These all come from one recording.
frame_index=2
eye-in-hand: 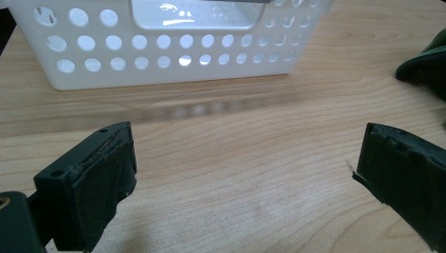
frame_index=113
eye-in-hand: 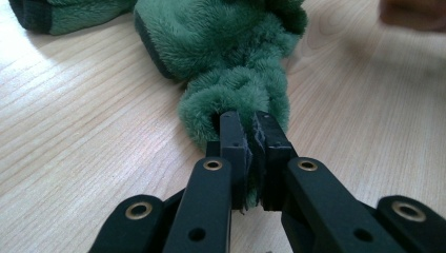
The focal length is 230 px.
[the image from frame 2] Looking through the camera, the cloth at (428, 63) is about 9 in away.
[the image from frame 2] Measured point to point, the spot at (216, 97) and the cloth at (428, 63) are 9 in apart.
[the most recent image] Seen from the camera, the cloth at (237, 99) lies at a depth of 4 in.
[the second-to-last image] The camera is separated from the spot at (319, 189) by 5 in.
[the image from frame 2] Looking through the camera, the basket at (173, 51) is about 6 in away.
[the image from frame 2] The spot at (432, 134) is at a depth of 8 in.
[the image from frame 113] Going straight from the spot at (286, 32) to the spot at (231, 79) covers 2 in.
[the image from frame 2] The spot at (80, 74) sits 6 in from the camera.
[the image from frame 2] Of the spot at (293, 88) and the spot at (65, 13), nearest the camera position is the spot at (65, 13).
